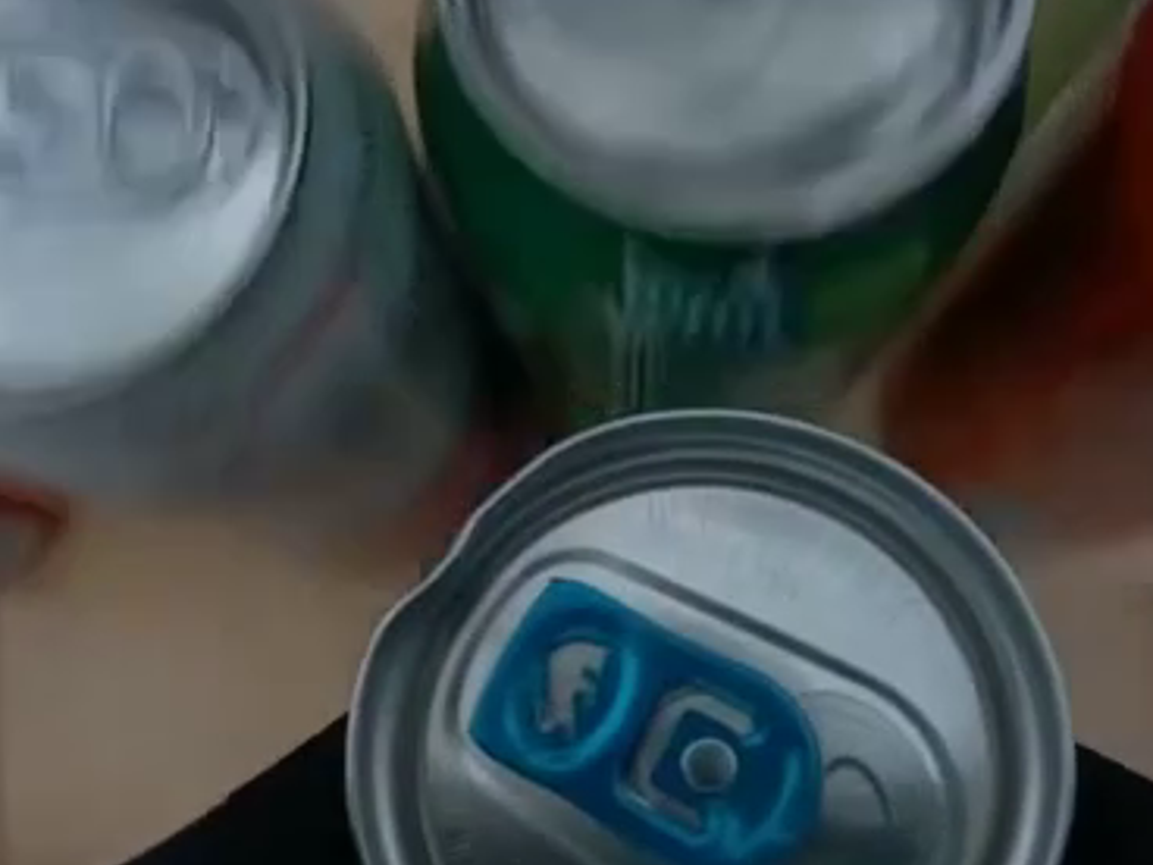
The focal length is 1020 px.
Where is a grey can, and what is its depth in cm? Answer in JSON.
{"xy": [712, 738], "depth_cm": 7.7}
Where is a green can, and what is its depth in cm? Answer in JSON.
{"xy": [719, 148], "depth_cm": 9.2}
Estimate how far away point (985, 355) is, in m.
0.153
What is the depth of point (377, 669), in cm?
8.0
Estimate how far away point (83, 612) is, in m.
0.217
